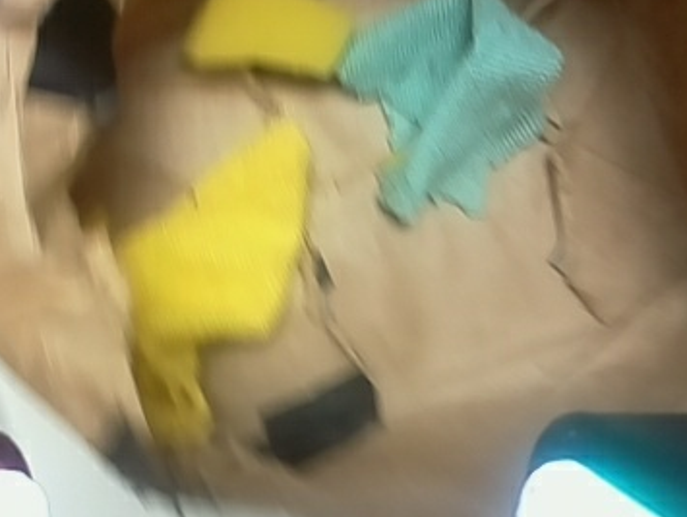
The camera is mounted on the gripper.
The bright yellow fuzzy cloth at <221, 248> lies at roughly 236 mm from the camera.
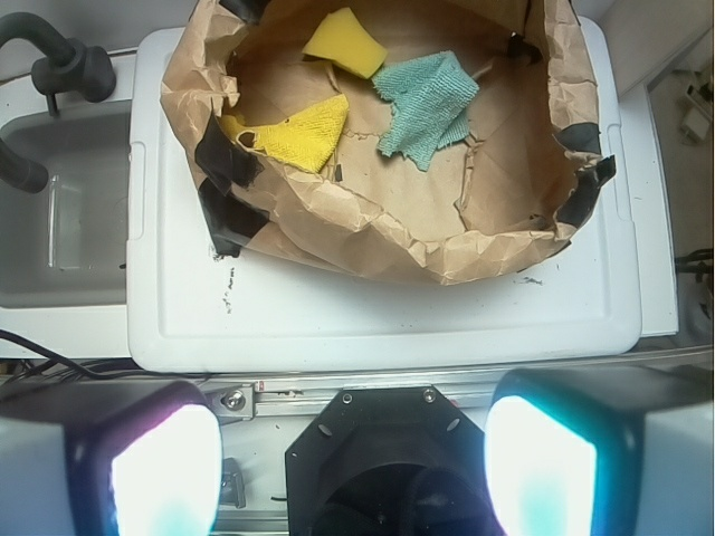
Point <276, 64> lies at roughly 293 mm from the camera.
